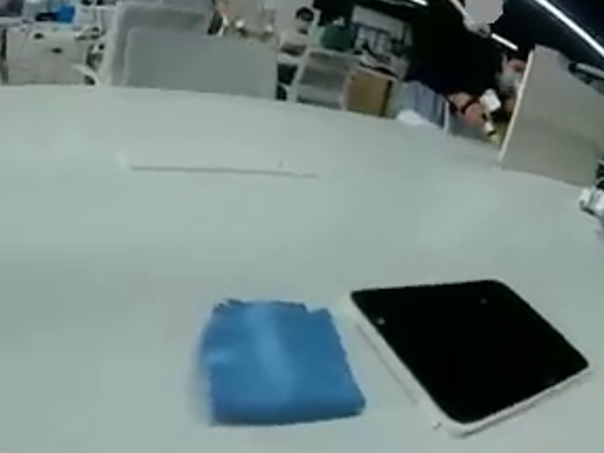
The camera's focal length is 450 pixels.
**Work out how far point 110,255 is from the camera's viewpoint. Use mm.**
approximately 372 millimeters

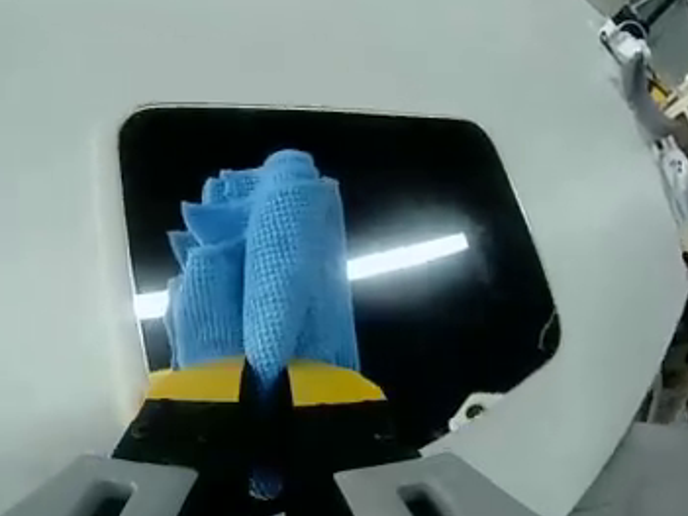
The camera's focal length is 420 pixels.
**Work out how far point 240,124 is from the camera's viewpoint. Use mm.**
approximately 166 millimeters

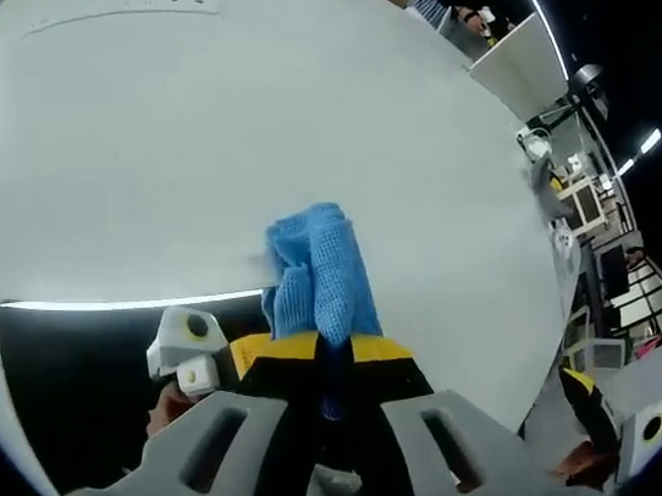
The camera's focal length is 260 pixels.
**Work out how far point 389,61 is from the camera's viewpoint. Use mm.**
approximately 330 millimeters

